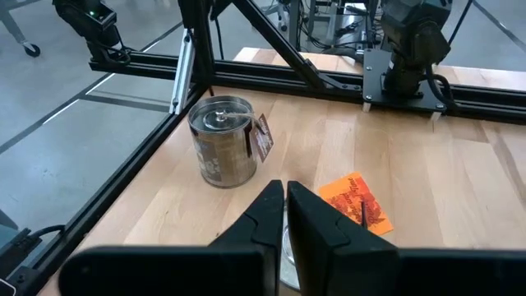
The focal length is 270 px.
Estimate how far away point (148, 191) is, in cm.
34.2
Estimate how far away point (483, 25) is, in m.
2.957
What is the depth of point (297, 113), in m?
0.453
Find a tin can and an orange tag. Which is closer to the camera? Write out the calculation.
Tin can: pixel (219, 114), depth ~ 30.6 cm
Orange tag: pixel (346, 192), depth ~ 20.2 cm
Comparison: 20.2 < 30.6
Closer to the camera: orange tag
